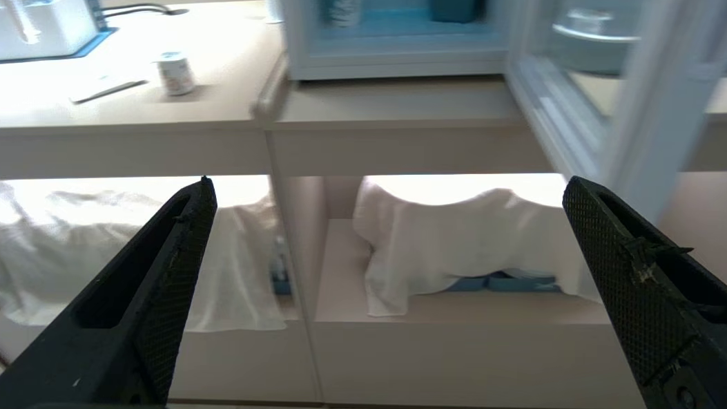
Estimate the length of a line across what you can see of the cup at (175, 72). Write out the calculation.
True size ≈ 6.8 cm
Opposite edges: (168, 51), (182, 94)
Size in the image = sqrt((182 - 168)^2 + (94 - 51)^2) = 45 px
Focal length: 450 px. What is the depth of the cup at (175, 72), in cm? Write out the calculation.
Distance from the camera = focal length * true size / size in the image = 450 * 6.8 / 45 = 68.0 cm
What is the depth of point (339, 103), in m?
0.68
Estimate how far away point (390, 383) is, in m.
1.13
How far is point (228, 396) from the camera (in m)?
1.21
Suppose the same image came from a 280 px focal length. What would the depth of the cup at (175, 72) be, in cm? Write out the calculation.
Distance from the camera = focal length * true size / size in the image = 280 * 6.8 / 45 = 42.3 cm
